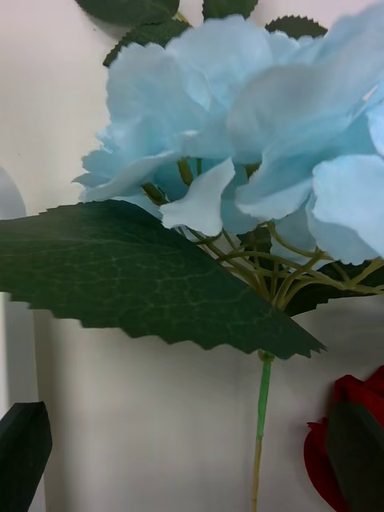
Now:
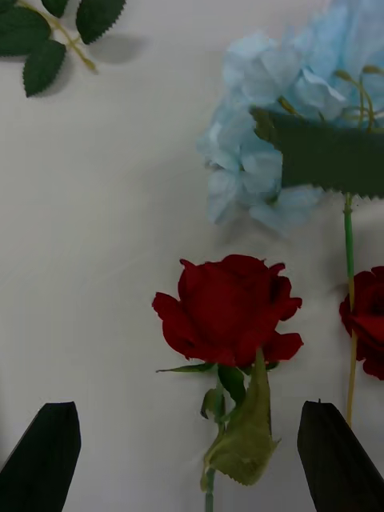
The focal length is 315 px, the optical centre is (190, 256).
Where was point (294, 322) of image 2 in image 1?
out of view
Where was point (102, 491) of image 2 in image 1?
out of view
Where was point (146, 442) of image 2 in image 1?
out of view
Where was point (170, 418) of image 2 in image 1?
out of view
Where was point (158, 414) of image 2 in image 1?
out of view
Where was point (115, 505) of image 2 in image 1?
out of view
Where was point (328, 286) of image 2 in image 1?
out of view
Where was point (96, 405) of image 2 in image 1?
out of view
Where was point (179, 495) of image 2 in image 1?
out of view
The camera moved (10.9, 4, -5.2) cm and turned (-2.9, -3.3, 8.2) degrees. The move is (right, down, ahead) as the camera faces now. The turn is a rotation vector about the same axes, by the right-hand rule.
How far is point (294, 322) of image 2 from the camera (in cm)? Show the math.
In image 1: out of view, so can't triangulate
Depth ≈ 23.2 cm
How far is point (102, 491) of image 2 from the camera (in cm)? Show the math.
In image 1: out of view, so can't triangulate
Depth ≈ 21.3 cm
